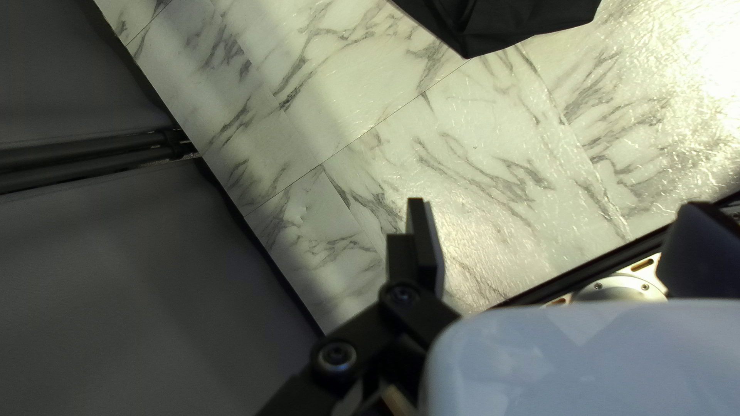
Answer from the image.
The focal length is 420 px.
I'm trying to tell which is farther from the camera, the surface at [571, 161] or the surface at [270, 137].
the surface at [270, 137]
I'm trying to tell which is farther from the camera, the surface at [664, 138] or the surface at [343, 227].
the surface at [343, 227]
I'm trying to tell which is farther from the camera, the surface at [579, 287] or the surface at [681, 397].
the surface at [579, 287]
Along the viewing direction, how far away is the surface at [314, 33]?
55.9 cm
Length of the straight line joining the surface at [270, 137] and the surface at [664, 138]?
51.3 cm
